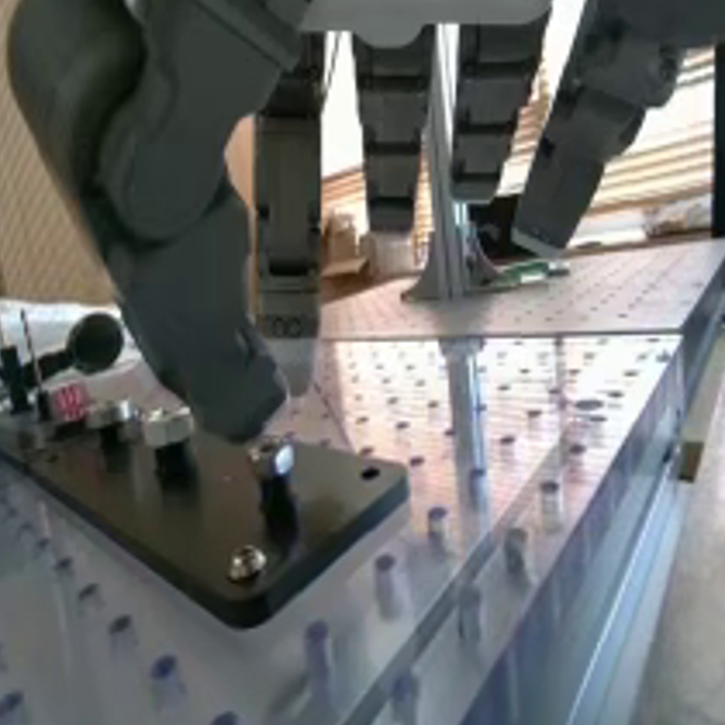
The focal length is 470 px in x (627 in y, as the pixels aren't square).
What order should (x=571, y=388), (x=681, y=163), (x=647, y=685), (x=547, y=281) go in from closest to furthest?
(x=647, y=685), (x=571, y=388), (x=547, y=281), (x=681, y=163)

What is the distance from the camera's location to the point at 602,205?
7.824 feet

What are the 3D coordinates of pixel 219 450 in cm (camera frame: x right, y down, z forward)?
(-6.0, 2.8, 19.9)

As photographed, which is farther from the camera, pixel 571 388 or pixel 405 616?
pixel 571 388

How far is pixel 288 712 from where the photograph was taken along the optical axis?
88 mm

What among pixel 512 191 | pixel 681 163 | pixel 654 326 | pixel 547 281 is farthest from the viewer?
pixel 512 191

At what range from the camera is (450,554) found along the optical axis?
12.2cm

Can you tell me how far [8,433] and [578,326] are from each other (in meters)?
0.380

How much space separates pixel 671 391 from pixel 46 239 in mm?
2755

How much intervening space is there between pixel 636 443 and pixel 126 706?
17.0cm

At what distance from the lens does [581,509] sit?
0.418ft

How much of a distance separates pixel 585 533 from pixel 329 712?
0.079m

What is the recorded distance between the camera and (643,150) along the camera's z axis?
225.3 centimetres

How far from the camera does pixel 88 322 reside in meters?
1.012

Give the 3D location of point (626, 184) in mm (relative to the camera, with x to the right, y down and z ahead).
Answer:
(1296, -658, 2312)

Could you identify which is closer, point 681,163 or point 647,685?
point 647,685

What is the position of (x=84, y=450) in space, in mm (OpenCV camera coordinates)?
(-142, 34, 240)

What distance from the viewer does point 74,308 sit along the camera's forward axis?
111.0cm

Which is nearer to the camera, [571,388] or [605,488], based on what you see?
[605,488]

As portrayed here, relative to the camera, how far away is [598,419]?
6.92 inches

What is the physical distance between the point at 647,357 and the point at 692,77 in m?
2.504

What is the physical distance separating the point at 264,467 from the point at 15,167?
2.769 metres

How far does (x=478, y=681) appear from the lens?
8.6cm
